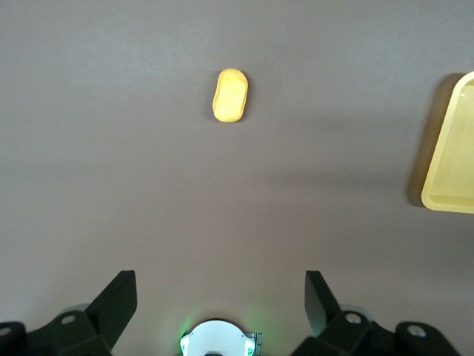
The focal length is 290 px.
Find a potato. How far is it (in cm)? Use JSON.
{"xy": [229, 96], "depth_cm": 49.9}
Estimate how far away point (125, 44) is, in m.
0.52
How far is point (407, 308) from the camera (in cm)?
67.7
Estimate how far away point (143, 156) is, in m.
0.59
